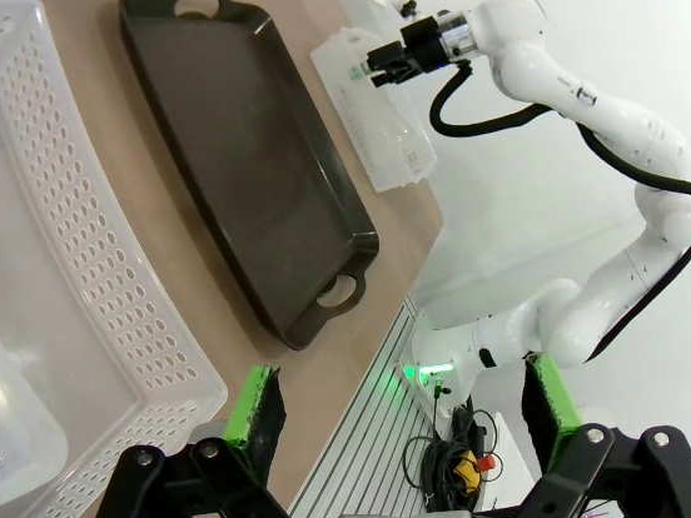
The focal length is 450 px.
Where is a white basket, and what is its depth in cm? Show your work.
Position in the image: (388, 135)
Endpoints: (338, 34), (411, 183)
Size in pixels = √((411 − 338)² + (183 − 34)²) = 166 px
Physical size ≈ 27.8 cm
Distance from the camera = focal length × physical size ÷ size in pixels = 450 × 27.8 ÷ 166 = 75.4 cm
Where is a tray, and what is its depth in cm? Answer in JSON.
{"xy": [263, 170], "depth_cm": 50.4}
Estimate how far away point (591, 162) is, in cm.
151.7
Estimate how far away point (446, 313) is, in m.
1.859
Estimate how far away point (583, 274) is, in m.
1.670
